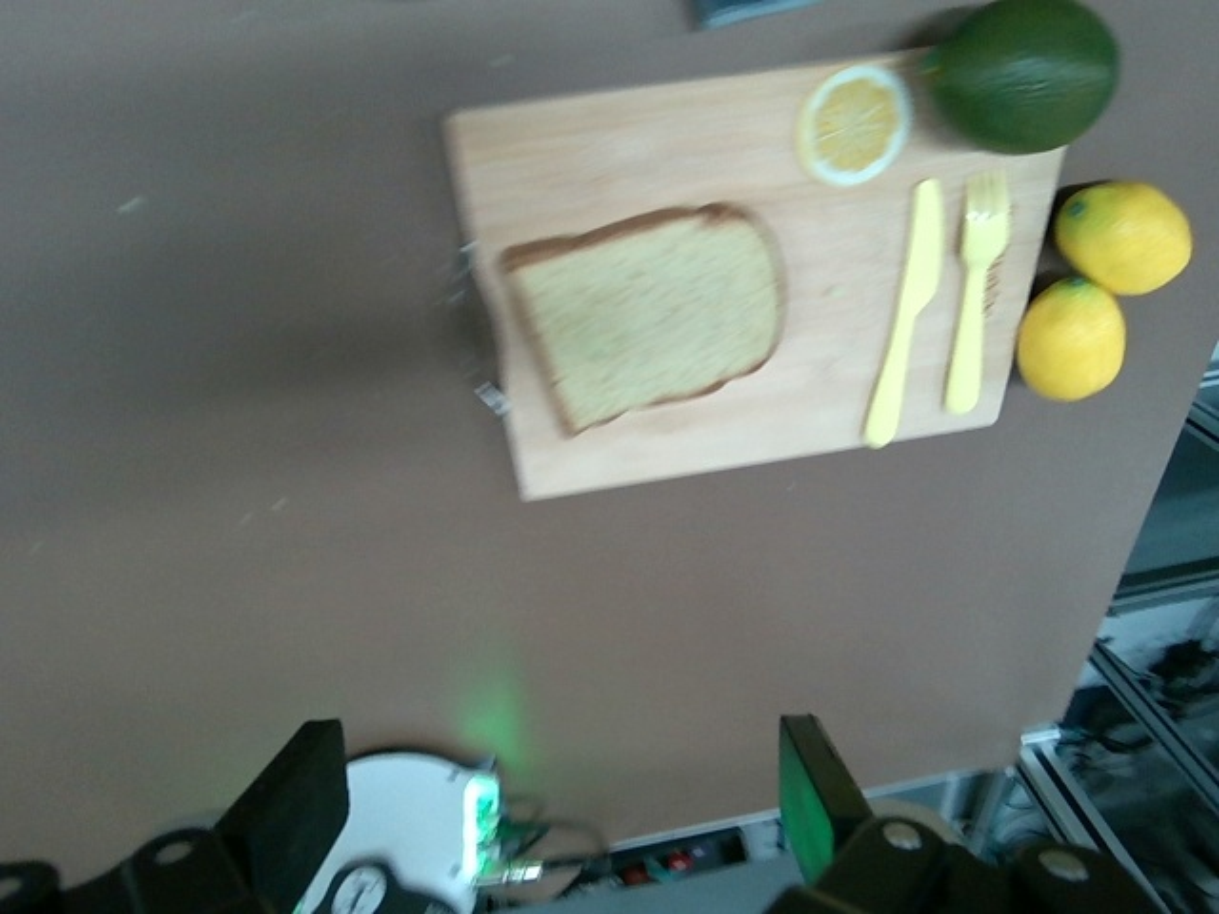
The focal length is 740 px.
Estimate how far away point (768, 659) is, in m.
0.63
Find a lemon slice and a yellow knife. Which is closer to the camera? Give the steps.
Lemon slice: at (852, 124), depth ≈ 37.9 cm
Yellow knife: at (924, 248), depth ≈ 42.5 cm
Comparison: 37.9 < 42.5
Answer: lemon slice
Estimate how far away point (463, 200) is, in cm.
37.8
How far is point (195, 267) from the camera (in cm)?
38.4
